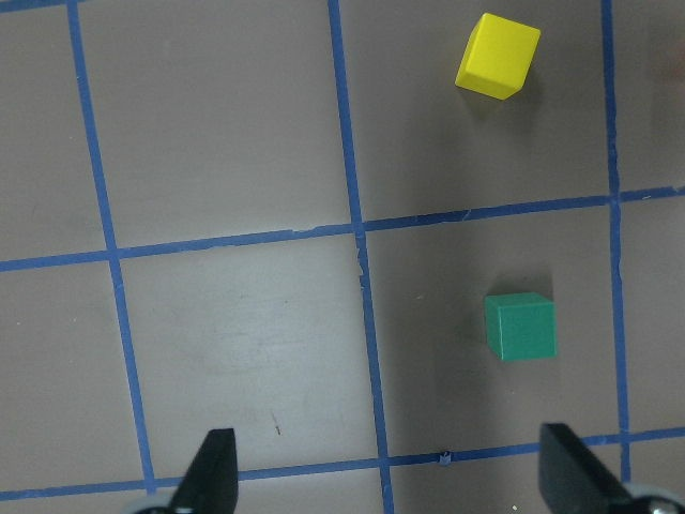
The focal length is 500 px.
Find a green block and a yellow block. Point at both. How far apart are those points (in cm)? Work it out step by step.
Green block: at (521, 327), depth ≈ 42.5 cm
Yellow block: at (498, 56), depth ≈ 40.2 cm
Gap in the image plane ≈ 22.4 cm
Depth gap = 42.5 - 40.2 = 2.3 cm
Straight-line distance = sqrt(gap in the image plane^2 + depth gap^2) = sqrt(22.4^2 + 2.3^2) = 22.5 cm
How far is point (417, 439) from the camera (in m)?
0.494
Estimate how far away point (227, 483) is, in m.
0.136
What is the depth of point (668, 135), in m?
0.454
